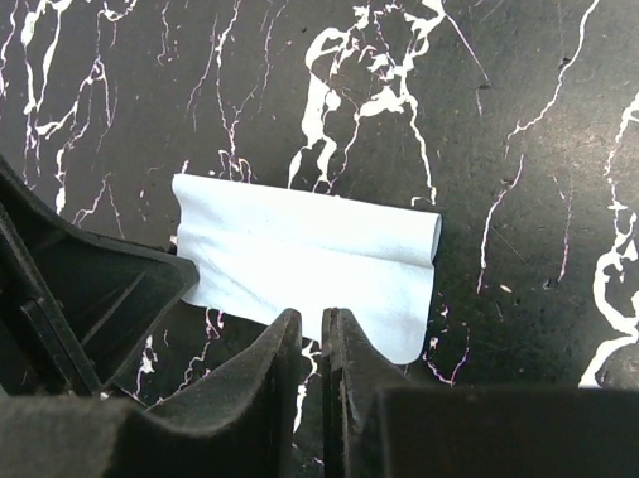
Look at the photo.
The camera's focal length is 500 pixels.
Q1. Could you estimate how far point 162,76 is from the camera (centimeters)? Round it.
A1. 27 cm

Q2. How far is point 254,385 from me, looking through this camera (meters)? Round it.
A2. 0.08 m

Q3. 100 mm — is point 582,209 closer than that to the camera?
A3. no

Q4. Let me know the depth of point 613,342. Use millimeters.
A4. 167 mm

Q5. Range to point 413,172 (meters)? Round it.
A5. 0.20 m

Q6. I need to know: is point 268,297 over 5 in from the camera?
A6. yes

